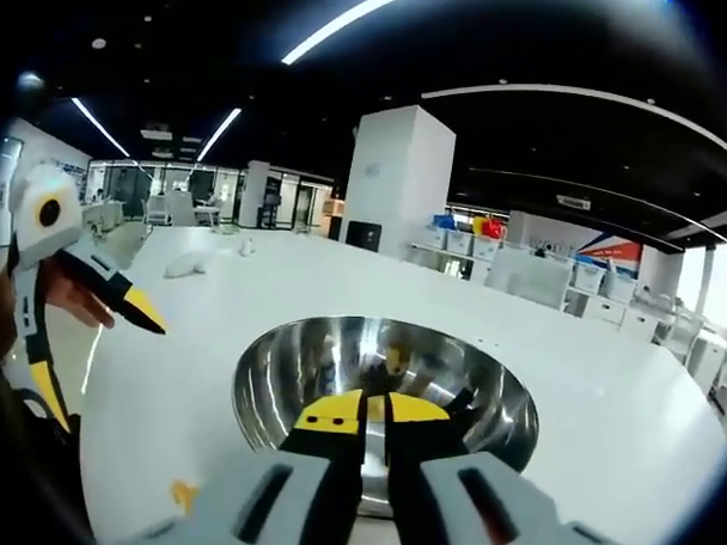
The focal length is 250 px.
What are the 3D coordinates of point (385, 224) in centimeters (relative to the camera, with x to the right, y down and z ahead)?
(25.8, -56.7, 291.3)

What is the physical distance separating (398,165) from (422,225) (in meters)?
0.79

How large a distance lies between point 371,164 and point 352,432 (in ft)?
11.10

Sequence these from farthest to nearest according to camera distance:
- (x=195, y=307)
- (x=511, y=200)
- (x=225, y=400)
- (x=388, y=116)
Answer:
(x=511, y=200)
(x=388, y=116)
(x=195, y=307)
(x=225, y=400)

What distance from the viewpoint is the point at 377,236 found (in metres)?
2.88

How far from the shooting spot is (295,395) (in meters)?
0.17

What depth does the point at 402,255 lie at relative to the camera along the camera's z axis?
2890 mm

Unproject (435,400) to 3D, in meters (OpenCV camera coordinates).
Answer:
(0.056, 0.101, 0.173)

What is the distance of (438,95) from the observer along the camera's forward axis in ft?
8.03

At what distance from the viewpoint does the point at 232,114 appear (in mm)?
3376

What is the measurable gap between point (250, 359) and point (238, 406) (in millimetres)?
46

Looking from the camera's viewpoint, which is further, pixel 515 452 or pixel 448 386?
pixel 448 386

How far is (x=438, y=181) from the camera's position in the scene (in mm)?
3121

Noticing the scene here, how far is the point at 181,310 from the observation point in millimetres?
352

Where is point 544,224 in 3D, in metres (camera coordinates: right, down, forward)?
(5.351, -1.448, 5.991)

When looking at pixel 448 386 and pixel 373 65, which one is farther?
pixel 373 65

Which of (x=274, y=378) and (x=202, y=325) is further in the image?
(x=202, y=325)

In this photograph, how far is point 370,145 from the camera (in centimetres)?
313.4

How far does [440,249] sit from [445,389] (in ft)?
8.37

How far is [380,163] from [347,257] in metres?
2.28

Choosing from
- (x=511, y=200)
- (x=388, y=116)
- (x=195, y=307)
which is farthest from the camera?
(x=511, y=200)

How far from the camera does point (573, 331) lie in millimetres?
544

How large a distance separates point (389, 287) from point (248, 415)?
650 millimetres
